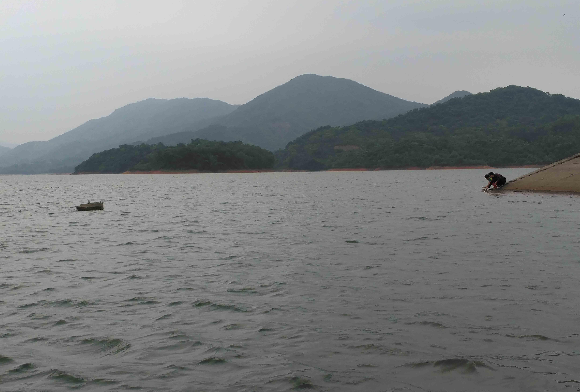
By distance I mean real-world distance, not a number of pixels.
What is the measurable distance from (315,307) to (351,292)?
147cm

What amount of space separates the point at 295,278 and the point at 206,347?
5573mm

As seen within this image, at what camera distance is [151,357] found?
27.6 feet

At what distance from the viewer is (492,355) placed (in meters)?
7.89

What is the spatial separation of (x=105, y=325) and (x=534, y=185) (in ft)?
143

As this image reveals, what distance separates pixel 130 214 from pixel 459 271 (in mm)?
29614

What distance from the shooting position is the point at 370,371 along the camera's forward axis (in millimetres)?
7521

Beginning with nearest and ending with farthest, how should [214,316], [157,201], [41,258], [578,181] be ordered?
[214,316], [41,258], [578,181], [157,201]

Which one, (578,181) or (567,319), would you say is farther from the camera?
(578,181)

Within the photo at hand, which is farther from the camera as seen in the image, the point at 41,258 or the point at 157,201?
the point at 157,201

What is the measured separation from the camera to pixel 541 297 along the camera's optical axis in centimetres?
1110

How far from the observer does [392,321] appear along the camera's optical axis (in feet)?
32.3

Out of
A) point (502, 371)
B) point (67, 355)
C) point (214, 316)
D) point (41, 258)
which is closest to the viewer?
point (502, 371)

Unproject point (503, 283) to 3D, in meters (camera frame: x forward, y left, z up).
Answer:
(12.63, -5.29, -2.16)

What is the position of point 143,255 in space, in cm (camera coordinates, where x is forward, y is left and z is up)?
(1893, 538, -220)

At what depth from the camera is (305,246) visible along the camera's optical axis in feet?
66.6

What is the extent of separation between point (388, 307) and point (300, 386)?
4.23m

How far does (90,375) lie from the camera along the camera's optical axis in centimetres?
771

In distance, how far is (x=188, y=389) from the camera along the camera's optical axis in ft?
23.4

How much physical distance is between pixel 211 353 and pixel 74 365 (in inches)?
83.5

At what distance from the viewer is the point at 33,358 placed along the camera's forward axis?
8.48 m

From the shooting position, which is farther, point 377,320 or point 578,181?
point 578,181

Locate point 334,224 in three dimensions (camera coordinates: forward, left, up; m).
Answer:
(27.89, -2.43, -1.53)
